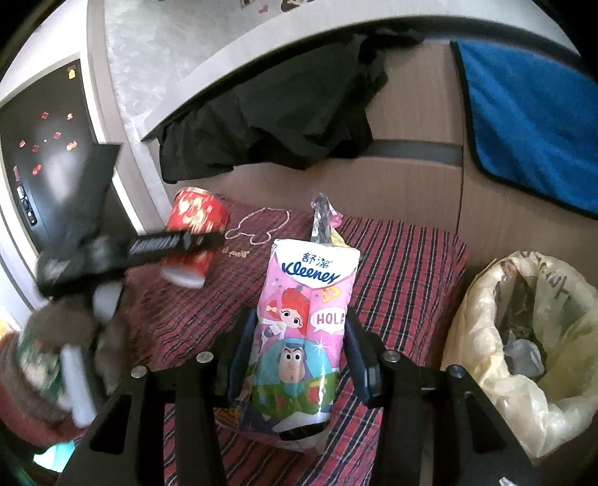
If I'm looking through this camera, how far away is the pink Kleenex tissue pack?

10.1 centimeters

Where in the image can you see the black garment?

(280, 112)

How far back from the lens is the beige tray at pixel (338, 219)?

Beige tray not visible

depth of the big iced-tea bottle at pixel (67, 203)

Not in the image

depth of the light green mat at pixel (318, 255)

Not visible

